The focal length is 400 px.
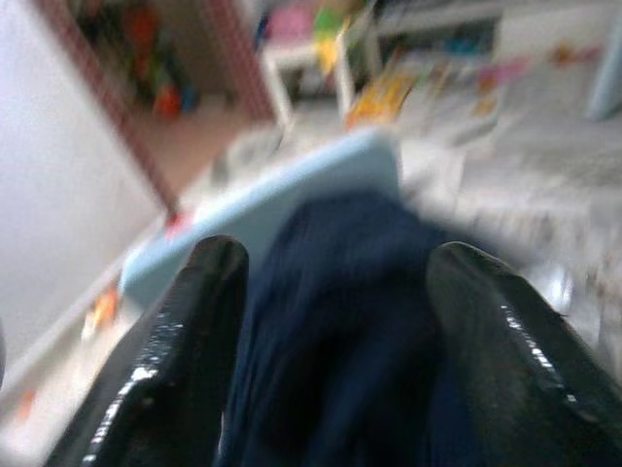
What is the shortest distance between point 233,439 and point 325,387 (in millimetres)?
49

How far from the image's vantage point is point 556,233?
1.116 m

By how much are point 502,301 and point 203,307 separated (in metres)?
0.053

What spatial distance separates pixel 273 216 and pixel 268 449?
1.010 feet

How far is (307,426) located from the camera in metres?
0.193

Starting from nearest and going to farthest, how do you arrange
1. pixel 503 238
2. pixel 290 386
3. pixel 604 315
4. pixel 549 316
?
pixel 549 316 → pixel 290 386 → pixel 604 315 → pixel 503 238

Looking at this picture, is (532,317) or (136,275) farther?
(136,275)

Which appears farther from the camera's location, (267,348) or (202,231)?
(202,231)

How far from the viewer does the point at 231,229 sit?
44.8 centimetres

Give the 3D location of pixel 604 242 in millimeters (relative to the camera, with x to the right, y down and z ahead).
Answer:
(768, 28, 1051)

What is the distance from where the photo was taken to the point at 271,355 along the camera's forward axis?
0.195 m

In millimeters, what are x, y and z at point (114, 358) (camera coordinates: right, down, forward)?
(-32, 20, 62)

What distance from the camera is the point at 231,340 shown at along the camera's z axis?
0.083 meters

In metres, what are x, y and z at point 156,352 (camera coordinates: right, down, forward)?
(-0.024, 0.018, 0.060)

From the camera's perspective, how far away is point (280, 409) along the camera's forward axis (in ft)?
0.629

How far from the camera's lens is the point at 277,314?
0.679 ft

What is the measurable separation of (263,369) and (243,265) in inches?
4.43

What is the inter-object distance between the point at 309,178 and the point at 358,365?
0.308 metres

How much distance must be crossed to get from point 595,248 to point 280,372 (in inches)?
44.86

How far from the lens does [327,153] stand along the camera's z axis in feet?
1.603

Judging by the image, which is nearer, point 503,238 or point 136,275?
point 136,275

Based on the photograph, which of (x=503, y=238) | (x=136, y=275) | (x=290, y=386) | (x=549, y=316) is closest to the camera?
(x=549, y=316)

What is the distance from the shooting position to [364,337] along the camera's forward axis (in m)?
0.203
